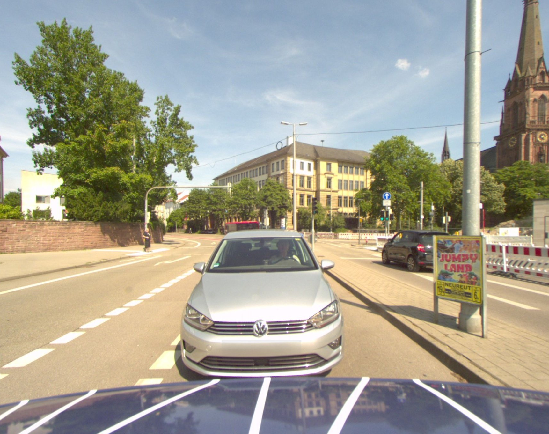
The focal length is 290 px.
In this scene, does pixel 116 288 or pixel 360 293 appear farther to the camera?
pixel 116 288

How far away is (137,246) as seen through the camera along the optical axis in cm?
2893

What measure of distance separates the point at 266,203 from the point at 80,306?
180 ft

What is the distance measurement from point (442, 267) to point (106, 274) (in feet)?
40.2

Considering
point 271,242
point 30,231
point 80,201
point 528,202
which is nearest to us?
point 271,242

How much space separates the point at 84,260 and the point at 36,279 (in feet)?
19.3

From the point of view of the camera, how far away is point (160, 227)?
117 ft

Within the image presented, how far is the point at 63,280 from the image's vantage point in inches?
412

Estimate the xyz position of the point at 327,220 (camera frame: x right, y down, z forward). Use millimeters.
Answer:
(11036, 901, 60669)

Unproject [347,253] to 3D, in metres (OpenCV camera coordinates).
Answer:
(4.92, 2.52, 19.66)

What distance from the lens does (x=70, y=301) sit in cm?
707

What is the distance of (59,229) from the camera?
69.3ft

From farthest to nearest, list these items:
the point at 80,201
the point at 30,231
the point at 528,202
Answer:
the point at 528,202, the point at 80,201, the point at 30,231

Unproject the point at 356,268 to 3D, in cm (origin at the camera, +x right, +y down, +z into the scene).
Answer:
(312, 198, 1110)

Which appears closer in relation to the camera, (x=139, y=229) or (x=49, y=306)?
(x=49, y=306)

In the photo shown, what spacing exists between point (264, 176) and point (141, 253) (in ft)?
192

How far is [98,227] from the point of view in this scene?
24.2 metres

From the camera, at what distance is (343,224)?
6192 centimetres

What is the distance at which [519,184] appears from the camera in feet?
240

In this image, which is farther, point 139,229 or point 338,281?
point 139,229

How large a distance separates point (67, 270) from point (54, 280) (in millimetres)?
2577

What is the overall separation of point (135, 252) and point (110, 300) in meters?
17.2

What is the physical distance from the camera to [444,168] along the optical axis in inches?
2400
